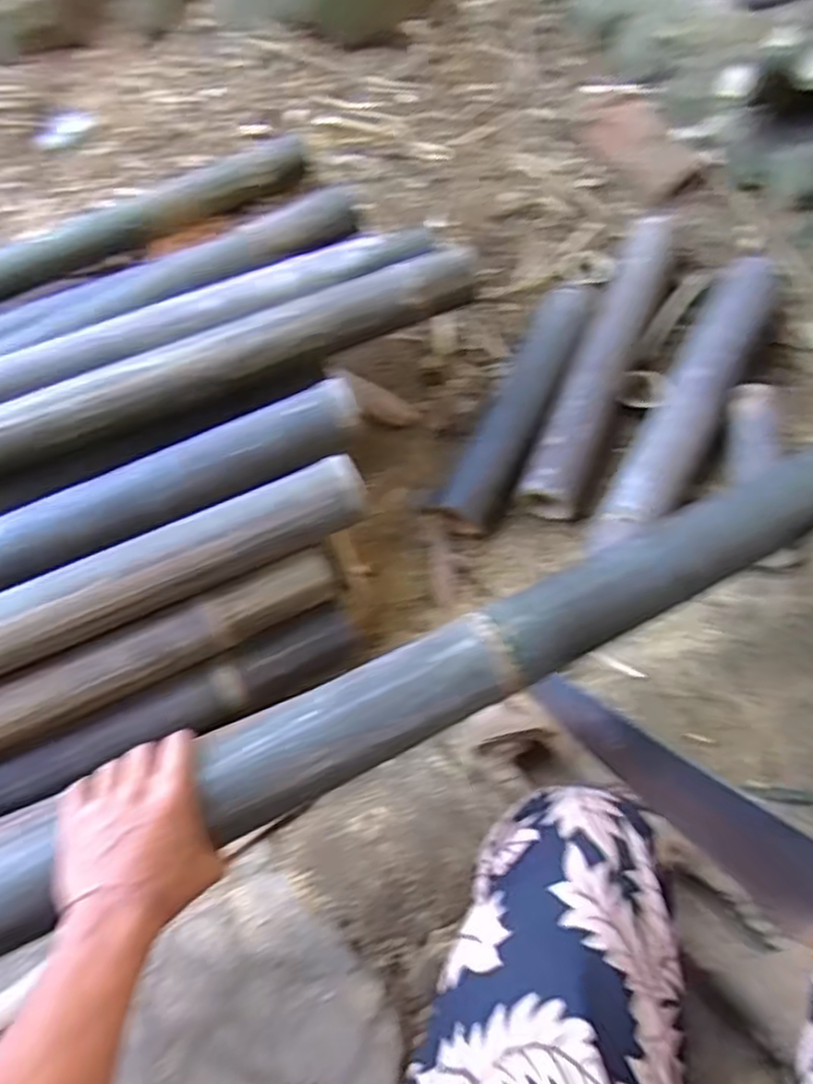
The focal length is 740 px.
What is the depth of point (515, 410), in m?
0.953
